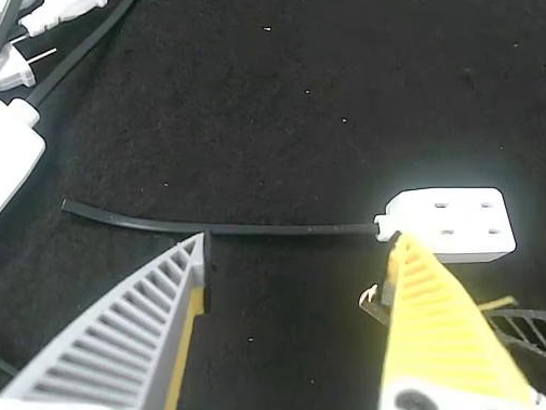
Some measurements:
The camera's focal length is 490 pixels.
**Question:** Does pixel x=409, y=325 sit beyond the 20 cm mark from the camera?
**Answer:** No.

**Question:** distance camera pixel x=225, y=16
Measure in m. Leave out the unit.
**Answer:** 0.250

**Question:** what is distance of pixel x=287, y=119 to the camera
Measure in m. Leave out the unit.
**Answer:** 0.234

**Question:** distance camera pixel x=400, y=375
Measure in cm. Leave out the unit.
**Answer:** 8.6

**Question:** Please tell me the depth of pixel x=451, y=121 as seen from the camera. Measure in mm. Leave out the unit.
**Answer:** 253

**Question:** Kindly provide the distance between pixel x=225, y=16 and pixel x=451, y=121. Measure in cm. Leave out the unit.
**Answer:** 12.8

